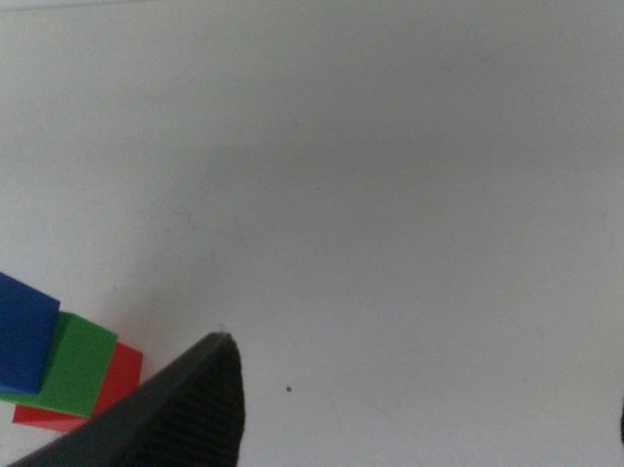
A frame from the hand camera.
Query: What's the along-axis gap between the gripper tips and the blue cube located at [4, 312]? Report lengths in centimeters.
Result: 18.2 cm
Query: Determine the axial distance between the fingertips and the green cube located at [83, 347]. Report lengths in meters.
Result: 0.217 m
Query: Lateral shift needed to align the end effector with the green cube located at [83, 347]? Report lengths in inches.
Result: 7.5 in left
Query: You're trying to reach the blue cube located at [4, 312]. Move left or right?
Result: Left
